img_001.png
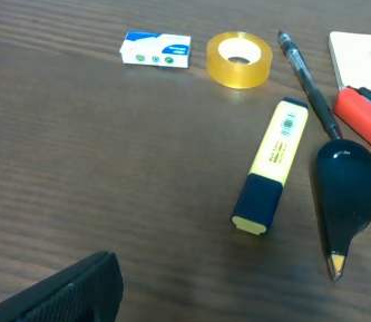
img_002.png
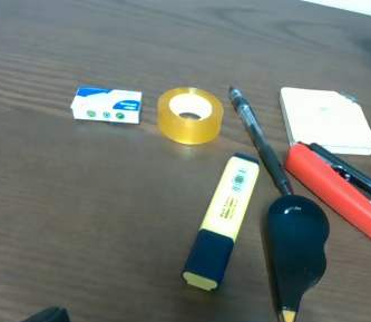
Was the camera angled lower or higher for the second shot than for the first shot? Higher
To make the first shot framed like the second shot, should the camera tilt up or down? Up
